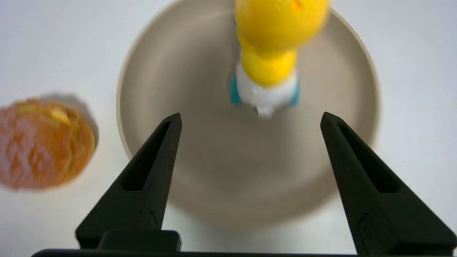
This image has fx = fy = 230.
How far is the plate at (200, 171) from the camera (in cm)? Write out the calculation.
Actual span ≈ 22.0 cm
Edge pixels: (116, 104), (378, 129)
Apparent span = sqrt((378 - 116)^2 + (129 - 104)^2) = 263 px
Distance = focal length * actual span / apparent span = 230 * 22.0 / 263 = 19.2 cm
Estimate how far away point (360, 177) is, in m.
0.087
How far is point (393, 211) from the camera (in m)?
0.073
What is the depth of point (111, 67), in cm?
24.1
